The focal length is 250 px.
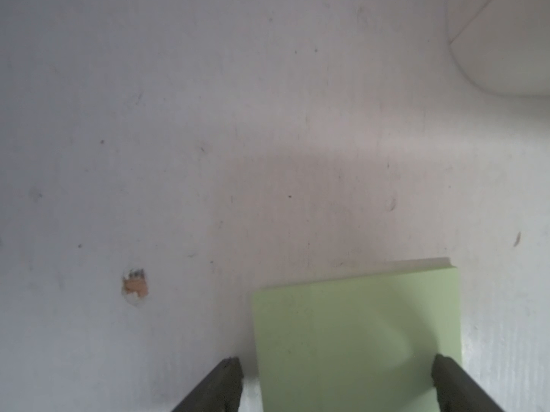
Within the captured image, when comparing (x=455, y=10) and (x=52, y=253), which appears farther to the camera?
(x=52, y=253)

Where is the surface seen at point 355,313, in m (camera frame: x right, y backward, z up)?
(0.030, -0.088, -0.037)

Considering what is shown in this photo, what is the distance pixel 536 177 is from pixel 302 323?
0.099 metres

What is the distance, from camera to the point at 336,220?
0.295 feet

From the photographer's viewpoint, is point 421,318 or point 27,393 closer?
point 421,318

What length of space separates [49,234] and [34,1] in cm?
6.9

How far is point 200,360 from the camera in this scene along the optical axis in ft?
0.330

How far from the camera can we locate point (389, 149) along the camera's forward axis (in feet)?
0.279

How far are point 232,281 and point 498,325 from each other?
103mm

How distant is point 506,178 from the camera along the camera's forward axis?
3.10 inches

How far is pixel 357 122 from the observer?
86mm

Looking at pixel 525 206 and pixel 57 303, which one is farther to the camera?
pixel 57 303

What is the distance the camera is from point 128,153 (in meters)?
0.098

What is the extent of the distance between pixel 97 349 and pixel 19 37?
0.328 ft

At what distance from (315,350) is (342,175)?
0.060m

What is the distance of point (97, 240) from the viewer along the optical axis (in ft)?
0.335

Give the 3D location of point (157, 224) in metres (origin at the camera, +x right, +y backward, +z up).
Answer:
(-0.040, -0.099, -0.007)

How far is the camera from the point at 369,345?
87 millimetres

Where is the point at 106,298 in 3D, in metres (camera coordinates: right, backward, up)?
(-0.059, -0.103, -0.032)

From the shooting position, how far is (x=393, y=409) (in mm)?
86

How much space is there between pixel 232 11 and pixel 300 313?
98 mm
